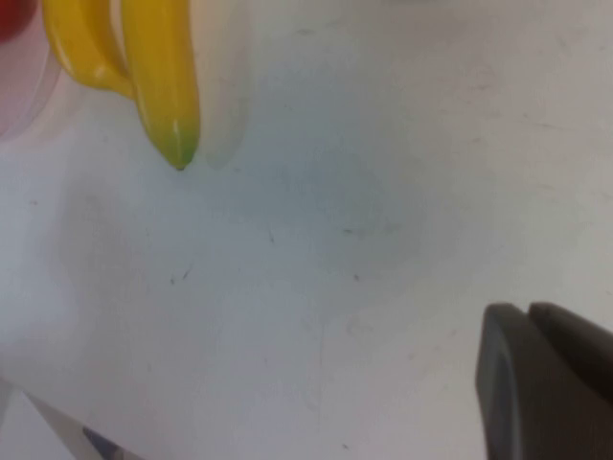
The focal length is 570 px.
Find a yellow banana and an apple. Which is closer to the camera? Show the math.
Yellow banana: at (156, 24), depth ≈ 31.2 cm
Apple: at (17, 13), depth ≈ 39.3 cm
Depths: 31.2 < 39.3
Closer: yellow banana
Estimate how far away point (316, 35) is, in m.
0.298
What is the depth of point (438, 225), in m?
0.275
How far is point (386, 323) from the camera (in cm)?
29.0
